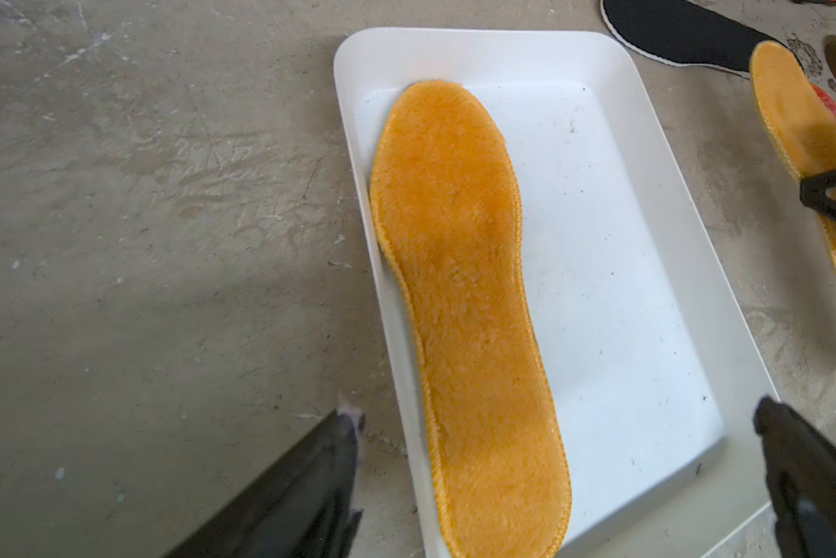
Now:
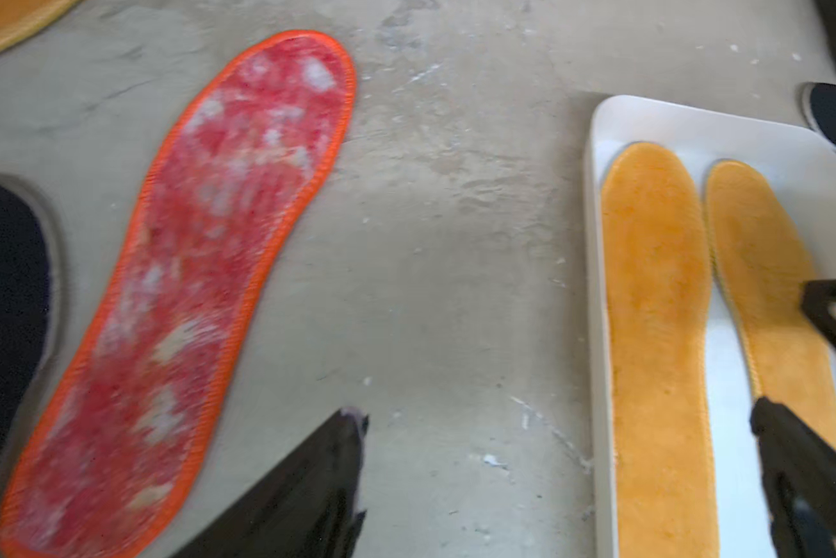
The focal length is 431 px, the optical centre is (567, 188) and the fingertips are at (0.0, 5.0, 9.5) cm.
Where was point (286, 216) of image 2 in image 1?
out of view
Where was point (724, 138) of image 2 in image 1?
[516, 58]
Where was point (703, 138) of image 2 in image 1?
[492, 62]
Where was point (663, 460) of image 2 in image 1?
[493, 413]
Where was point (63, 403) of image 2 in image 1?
out of view
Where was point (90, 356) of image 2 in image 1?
out of view
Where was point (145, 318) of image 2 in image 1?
out of view
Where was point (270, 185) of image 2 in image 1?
out of view
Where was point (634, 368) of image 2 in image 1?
[444, 329]
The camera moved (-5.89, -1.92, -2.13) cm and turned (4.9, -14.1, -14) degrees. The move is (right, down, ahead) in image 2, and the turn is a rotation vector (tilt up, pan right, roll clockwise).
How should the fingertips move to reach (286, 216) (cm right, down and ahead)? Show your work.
Match in image 1: out of view, so can't triangulate
Depth by eye ≈ 21.5 cm
Right of the camera = (x - centre x) * depth / focal length = (286 - 567) * 21.5 / 431 = -14.0 cm
Down from the camera = (y - centre y) * depth / focal length = (216 - 188) * 21.5 / 431 = 1.4 cm
From the fingertips = (right, down, depth) - fingertips = (-14.0, 1.4, 21.5) - (0.0, 5.0, 9.5) = (-14.0, -3.6, 12.0) cm
Between the fingers? no
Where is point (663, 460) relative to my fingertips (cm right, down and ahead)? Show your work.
Match in image 1: (493, 413)
Lens distortion: small
Without the rotation = (493, 413) rotated by (-4.9, 14.1, 14) degrees = (540, 442)
Disparity in x = 540 - 663 = -123 px
Pixels from centre = 540 - 567 = -27 px
Depth = (focal length * move right - pixels from centre * move ahead) / disparity = (431 * (-5.89) - (-27) * (-2.13)) / (-123) = (-2538.59 - 57.51) / (-123) = -2596.1 / (-123) = 21.1 cm
Right of the camera ≈ 4.7 cm
Down from the camera ≈ 12.5 cm
From the fingertips = (right, down, depth) - fingertips = (4.7, 12.5, 21.1) - (0.0, 5.0, 9.5) = (4.7, 7.5, 11.6) cm
Between the fingers? no
